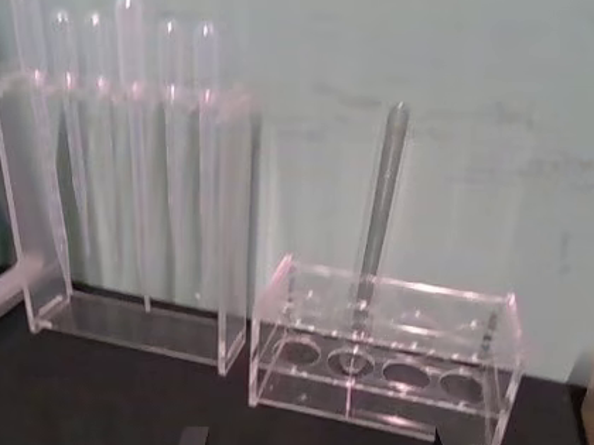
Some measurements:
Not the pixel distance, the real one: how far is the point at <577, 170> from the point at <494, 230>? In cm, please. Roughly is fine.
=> Around 6 cm.
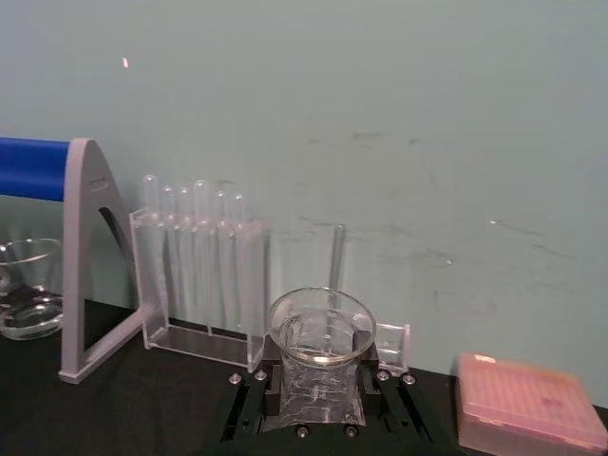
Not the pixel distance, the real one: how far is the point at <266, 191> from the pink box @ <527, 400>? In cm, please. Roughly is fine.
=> Around 35 cm.
